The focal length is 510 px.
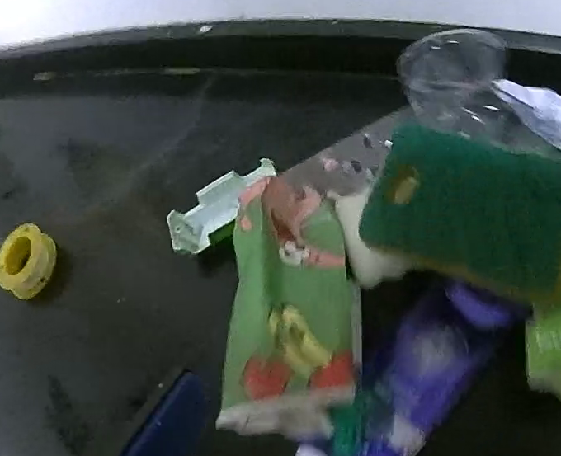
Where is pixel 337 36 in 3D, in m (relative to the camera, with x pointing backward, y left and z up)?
(-0.341, -0.035, 0.135)

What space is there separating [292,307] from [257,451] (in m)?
0.096

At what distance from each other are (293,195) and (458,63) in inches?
4.83

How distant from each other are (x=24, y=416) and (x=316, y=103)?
317mm

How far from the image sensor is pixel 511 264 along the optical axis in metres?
0.192

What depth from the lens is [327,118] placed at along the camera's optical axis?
0.354 metres

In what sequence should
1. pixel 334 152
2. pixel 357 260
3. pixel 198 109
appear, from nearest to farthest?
pixel 357 260 < pixel 334 152 < pixel 198 109

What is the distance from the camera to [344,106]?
0.354m

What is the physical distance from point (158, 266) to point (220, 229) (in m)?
0.061

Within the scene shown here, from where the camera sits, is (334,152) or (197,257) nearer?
(334,152)

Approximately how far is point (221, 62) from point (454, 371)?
30.8cm

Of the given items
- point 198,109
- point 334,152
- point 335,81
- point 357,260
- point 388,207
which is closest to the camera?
point 388,207

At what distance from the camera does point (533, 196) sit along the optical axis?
0.629 ft

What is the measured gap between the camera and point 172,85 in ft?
1.422

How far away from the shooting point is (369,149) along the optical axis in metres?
0.300

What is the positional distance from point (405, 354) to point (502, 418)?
0.198 ft

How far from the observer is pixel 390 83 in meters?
0.353

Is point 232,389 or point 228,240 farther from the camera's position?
point 228,240

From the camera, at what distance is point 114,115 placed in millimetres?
442

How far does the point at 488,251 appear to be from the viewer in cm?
20.0

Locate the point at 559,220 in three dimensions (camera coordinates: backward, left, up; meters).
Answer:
(-0.183, -0.112, 0.003)

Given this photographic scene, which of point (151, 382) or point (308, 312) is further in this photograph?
point (151, 382)

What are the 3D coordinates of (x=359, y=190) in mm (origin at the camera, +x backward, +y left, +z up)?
(-280, -44, 21)
